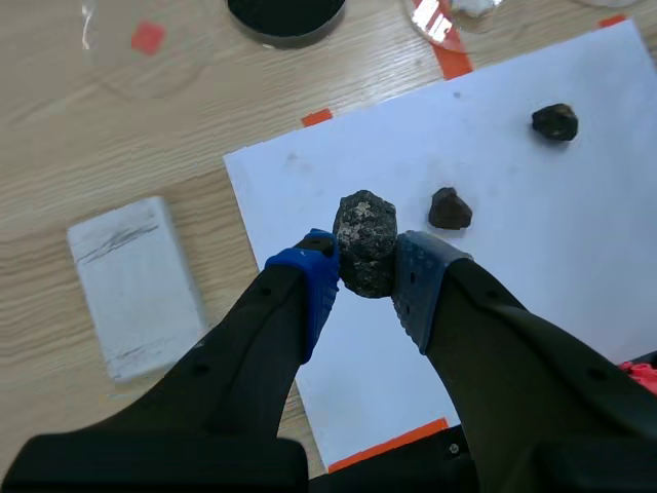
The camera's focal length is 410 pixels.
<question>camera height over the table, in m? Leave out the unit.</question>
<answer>0.253</answer>
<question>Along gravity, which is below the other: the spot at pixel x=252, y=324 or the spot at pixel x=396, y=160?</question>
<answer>spot at pixel x=396, y=160</answer>
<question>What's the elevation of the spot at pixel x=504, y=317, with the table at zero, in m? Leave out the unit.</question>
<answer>0.163</answer>
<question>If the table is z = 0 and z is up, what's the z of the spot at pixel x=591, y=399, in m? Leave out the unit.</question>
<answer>0.184</answer>
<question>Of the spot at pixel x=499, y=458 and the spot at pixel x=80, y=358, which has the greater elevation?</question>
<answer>spot at pixel x=499, y=458</answer>
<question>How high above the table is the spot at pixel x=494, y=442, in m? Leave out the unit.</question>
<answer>0.153</answer>
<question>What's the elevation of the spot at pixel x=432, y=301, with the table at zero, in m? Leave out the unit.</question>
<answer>0.135</answer>
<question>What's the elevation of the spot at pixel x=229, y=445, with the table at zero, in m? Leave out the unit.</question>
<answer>0.198</answer>
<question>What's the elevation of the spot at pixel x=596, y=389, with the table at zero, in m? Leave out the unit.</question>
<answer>0.182</answer>
